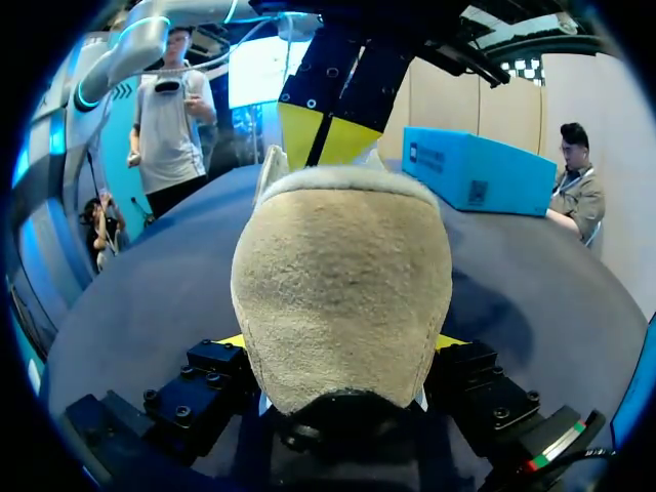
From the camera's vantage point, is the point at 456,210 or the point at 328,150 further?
the point at 456,210

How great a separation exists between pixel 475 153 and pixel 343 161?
0.33 meters

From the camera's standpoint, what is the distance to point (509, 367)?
0.10 meters

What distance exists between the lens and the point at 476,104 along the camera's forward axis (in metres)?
1.60

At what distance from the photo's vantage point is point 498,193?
32.4cm

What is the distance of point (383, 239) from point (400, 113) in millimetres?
2237

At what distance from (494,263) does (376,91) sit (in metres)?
0.23

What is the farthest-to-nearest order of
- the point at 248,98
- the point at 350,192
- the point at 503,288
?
the point at 248,98 > the point at 503,288 > the point at 350,192

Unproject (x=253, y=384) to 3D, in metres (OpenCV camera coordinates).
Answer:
(-0.039, 0.058, 0.076)

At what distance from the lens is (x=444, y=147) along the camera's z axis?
0.36m

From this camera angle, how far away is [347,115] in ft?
0.23

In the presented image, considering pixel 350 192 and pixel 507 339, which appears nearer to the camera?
pixel 350 192

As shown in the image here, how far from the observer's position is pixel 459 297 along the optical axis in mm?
171

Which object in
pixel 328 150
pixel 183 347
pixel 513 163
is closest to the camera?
pixel 328 150

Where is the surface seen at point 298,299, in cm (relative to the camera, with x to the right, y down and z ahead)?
(-1.1, 1.3, 5.5)

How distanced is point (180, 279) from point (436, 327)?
0.25 metres

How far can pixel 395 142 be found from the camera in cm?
186.6

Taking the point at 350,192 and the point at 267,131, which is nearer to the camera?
the point at 350,192

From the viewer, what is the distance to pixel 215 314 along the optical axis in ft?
0.52

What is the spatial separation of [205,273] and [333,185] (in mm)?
217

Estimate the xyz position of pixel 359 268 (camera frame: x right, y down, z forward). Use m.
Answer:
(0.004, 0.004, 0.054)

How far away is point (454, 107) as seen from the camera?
1.68 metres
